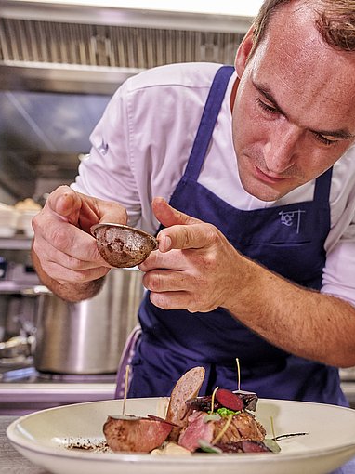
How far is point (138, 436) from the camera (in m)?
0.669
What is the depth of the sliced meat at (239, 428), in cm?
70.3
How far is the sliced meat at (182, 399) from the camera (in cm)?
83.6
